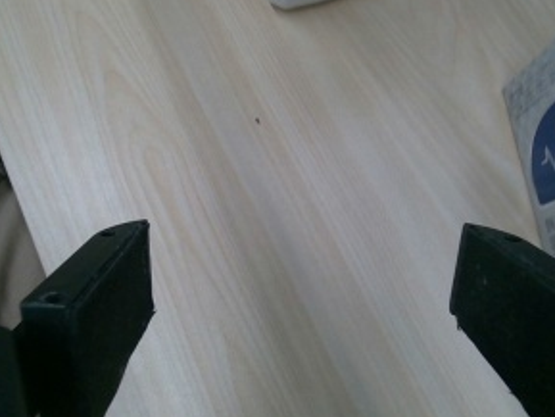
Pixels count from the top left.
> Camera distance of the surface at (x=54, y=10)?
about 23.6 cm
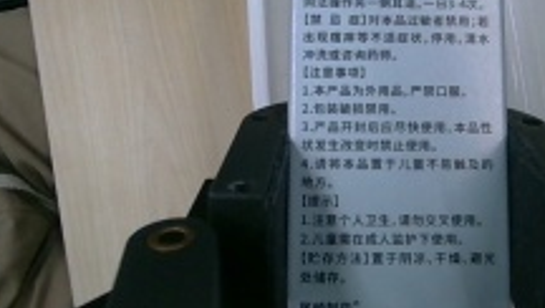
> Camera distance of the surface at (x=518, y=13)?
about 35.7 cm
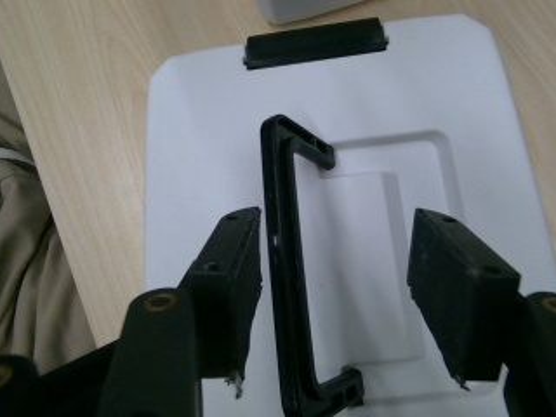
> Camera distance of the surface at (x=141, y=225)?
about 20.8 cm
